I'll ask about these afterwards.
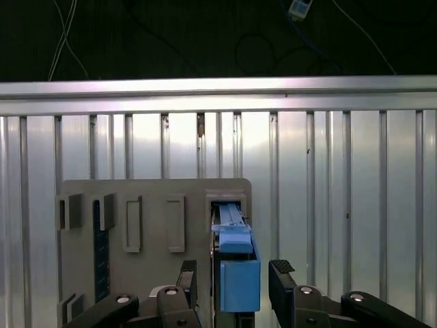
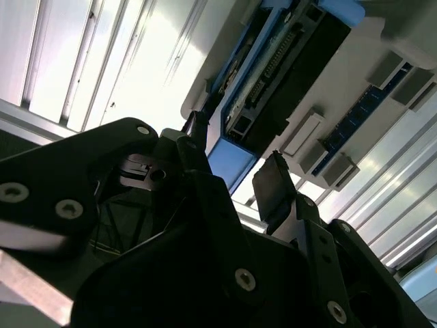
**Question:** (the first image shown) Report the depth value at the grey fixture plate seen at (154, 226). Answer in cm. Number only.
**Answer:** 29.1

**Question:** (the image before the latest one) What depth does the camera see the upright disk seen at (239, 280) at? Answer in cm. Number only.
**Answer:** 13.9

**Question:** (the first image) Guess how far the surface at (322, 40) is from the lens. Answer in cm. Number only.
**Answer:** 110.5

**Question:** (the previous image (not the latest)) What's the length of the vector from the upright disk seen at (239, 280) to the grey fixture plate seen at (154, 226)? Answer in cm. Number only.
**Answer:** 17.2

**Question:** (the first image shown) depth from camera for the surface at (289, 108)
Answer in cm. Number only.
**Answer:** 29.7

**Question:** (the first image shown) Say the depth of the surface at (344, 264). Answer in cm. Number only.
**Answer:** 30.1

